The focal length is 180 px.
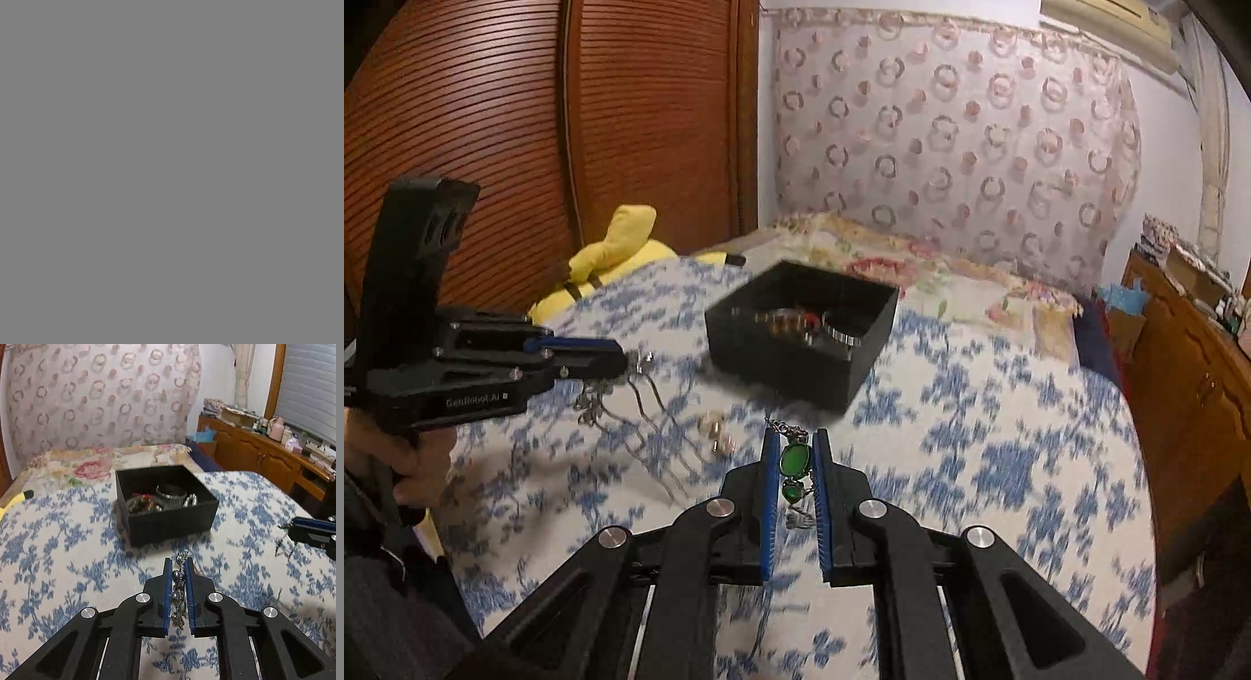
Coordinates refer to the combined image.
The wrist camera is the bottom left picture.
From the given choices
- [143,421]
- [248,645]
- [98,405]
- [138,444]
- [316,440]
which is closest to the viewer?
[248,645]

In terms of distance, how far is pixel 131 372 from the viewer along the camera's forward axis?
4.886ft

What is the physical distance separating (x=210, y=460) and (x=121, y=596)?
1.249m

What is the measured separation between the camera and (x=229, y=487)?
0.398 metres

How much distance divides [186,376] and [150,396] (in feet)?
1.709

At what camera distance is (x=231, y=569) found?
219 mm

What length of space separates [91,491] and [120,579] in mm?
210

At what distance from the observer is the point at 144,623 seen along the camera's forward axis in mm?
67

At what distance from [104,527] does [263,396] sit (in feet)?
7.240

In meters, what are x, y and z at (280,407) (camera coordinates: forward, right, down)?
(1.412, 1.221, -1.188)

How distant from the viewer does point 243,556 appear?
0.238 m

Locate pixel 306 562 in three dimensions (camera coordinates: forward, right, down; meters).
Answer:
(0.228, 0.237, 0.086)

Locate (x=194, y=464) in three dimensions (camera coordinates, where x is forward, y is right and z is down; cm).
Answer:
(120.3, 18.1, -33.0)

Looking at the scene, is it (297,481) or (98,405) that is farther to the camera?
(98,405)

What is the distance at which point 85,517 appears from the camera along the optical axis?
27.4 centimetres

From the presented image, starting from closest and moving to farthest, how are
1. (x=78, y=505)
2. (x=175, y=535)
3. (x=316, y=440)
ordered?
(x=175, y=535) < (x=78, y=505) < (x=316, y=440)

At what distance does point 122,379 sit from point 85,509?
1.934 meters

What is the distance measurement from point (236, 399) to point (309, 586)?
227.9cm

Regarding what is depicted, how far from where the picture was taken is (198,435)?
1.792 m

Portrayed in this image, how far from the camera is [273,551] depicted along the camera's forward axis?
0.247 metres

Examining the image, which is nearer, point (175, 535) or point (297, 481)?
point (175, 535)

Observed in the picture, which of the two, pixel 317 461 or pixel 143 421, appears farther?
pixel 143 421

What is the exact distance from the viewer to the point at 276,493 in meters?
0.412
